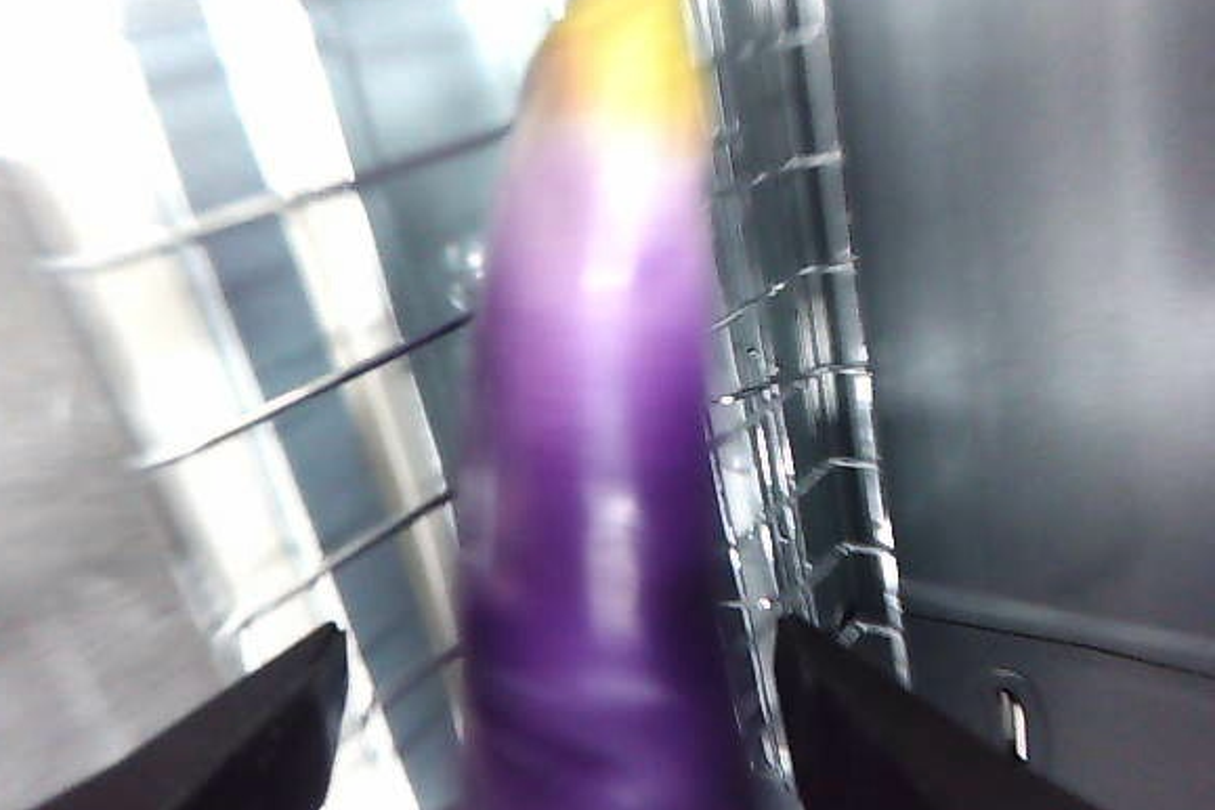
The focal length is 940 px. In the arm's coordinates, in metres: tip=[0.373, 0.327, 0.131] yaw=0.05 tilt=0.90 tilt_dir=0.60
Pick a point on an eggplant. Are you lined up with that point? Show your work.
Eggplant: at (597, 552)
Where the gripper would land if it went straight down: (567, 650)
Error right in the image: about -0.014 m (as if seen from straight overhead; perspective puts the point's pixel right of the landing spot)
Error up in the image: about 0.015 m
Image right, in the arm's axes = (cos(yaw), sin(yaw)) = (cos(0.05), sin(0.05)) = (0.999, 0.050)
Image up, in the arm's axes = (-sin(yaw), cos(yaw)) = (-0.050, 0.999)
Move = error right * image right + error up * image up = -0.014 * (0.999, 0.050) + 0.015 * (-0.050, 0.999) = (-0.015, 0.014) m
Target = tip + move = (0.373, 0.327) + (-0.015, 0.014) = (0.358, 0.341) m
Distance to move = sqrt((-0.015)^2 + 0.014^2) = 0.021 m
Lined up (within 0.02 m)? 0.021 >= 0.02, so no
